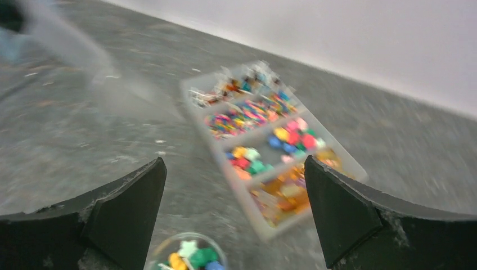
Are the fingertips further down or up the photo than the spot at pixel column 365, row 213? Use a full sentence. In the photo, the fingertips appear further up.
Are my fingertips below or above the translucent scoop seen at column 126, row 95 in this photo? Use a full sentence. In the photo, the fingertips are below the translucent scoop seen at column 126, row 95.
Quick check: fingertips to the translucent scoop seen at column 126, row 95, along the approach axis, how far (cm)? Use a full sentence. Only counting the approach direction, the translucent scoop seen at column 126, row 95 is forward of the fingertip plane by 26 centimetres.
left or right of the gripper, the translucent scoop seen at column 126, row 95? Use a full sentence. To reach the translucent scoop seen at column 126, row 95, the hand has to go left.
